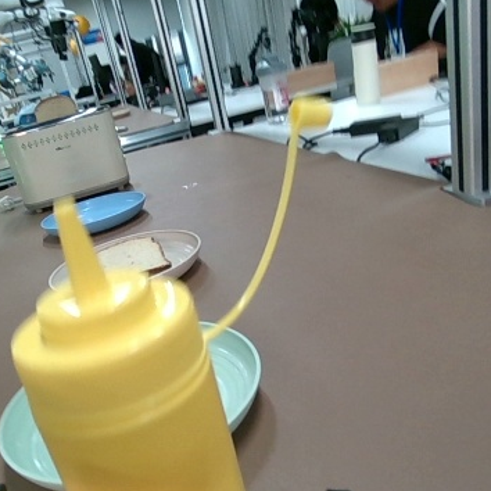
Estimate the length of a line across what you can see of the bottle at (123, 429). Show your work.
Actual span: about 5.5 cm
Endpoints: (49, 451), (220, 402)
Span in the image = sqrt((220 - 49)^2 + (451 - 402)^2) = 178 px
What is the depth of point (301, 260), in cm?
62.0
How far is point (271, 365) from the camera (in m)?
0.437
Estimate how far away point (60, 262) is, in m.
0.820
